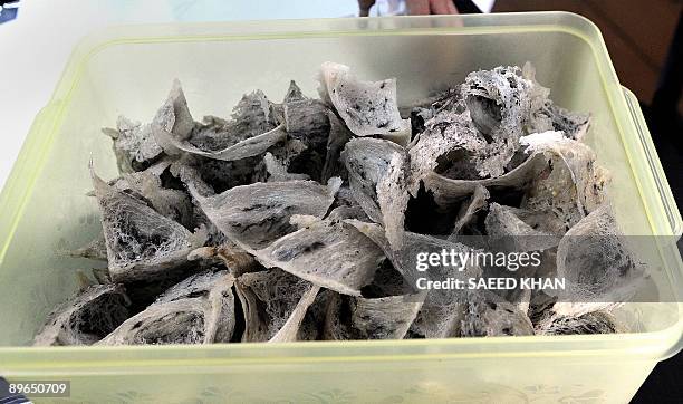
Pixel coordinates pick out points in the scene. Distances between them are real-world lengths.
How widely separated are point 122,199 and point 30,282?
0.08 metres

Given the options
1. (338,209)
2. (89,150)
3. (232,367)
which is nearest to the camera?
(232,367)

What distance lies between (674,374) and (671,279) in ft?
0.50

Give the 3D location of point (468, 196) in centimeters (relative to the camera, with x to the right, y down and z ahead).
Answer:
(8, 0, 40)

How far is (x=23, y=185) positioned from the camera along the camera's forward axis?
1.41ft

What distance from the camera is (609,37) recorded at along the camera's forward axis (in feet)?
2.60

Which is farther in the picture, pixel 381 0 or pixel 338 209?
pixel 381 0

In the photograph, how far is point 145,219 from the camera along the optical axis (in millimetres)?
400

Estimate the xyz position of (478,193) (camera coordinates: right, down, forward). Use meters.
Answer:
(0.08, 0.00, 0.39)

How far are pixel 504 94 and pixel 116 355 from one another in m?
0.28

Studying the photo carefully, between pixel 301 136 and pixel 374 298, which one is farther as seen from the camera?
pixel 301 136

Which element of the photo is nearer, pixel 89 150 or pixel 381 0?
pixel 89 150

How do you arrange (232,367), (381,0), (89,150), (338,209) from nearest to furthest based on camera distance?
(232,367)
(338,209)
(89,150)
(381,0)

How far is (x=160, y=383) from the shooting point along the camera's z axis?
0.34 metres

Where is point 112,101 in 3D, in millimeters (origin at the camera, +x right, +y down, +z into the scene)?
(-189, -83, 541)

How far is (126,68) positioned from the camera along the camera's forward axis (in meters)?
0.54

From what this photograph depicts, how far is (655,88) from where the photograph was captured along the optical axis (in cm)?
74

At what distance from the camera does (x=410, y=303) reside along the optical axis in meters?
0.35

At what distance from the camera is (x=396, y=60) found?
55cm

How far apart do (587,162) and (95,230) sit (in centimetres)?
33

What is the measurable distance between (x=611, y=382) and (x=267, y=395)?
0.60 ft

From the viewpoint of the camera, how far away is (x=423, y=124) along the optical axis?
45cm

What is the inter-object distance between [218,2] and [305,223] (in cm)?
63
